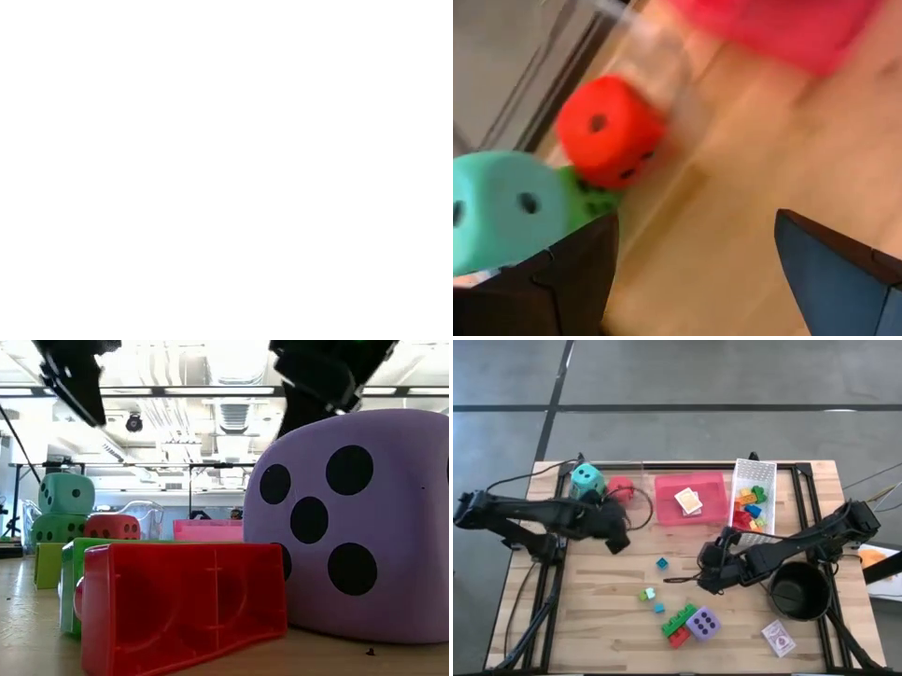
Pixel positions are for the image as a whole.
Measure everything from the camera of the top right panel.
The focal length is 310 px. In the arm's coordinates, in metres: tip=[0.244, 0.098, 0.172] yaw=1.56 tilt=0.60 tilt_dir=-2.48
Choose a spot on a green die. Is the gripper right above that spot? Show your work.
Green die: pixel (587, 196)
Going straight down, the gripper lands at: (763, 209)
Offset right in the picture: about -0.151 m
Offset up in the picture: about 0.011 m
Picture right, in the arm's axes = (cos(yaw), sin(yaw)) = (cos(1.56), sin(1.56)) = (0.011, 1.000)
Picture up, in the arm's axes = (-sin(yaw), cos(yaw)) = (-1.000, 0.011)
Move = offset right * picture right + offset up * picture up = -0.151 * (0.011, 1.000) + 0.011 * (-1.000, 0.011) = (-0.013, -0.151) m
Target = tip + move = (0.244, 0.098) + (-0.013, -0.151) = (0.231, -0.053) m
Length of the move = sqrt((-0.013)^2 + (-0.151)^2) = 0.152 m
Lined up (within 0.02 m)? 0.152 >= 0.02, so no
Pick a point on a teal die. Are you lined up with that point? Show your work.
Teal die: pixel (493, 213)
Going straight down, the gripper lands at: (763, 209)
Offset right in the picture: about -0.158 m
Offset up in the picture: about -0.002 m
Picture right, in the arm's axes = (cos(yaw), sin(yaw)) = (cos(1.56), sin(1.56)) = (0.011, 1.000)
Picture up, in the arm's axes = (-sin(yaw), cos(yaw)) = (-1.000, 0.011)
Move = offset right * picture right + offset up * picture up = -0.158 * (0.011, 1.000) + (-0.002) * (-1.000, 0.011) = (0.000, -0.158) m
Target = tip + move = (0.244, 0.098) + (0.000, -0.158) = (0.244, -0.060) m
Length of the move = sqrt(0.000^2 + (-0.158)^2) = 0.158 m
Lined up (within 0.02 m)? 0.158 >= 0.02, so no
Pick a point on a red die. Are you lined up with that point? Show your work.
Red die: pixel (609, 129)
Going straight down, the gripper lands at: (763, 209)
Offset right in the picture: about -0.112 m
Offset up in the picture: about 0.066 m
Picture right, in the arm's axes = (cos(yaw), sin(yaw)) = (cos(1.56), sin(1.56)) = (0.011, 1.000)
Picture up, in the arm's axes = (-sin(yaw), cos(yaw)) = (-1.000, 0.011)
Move = offset right * picture right + offset up * picture up = -0.112 * (0.011, 1.000) + 0.066 * (-1.000, 0.011) = (-0.067, -0.111) m
Target = tip + move = (0.244, 0.098) + (-0.067, -0.111) = (0.177, -0.013) m
Length of the move = sqrt((-0.067)^2 + (-0.111)^2) = 0.130 m
Lined up (within 0.02 m)? 0.130 >= 0.02, so no
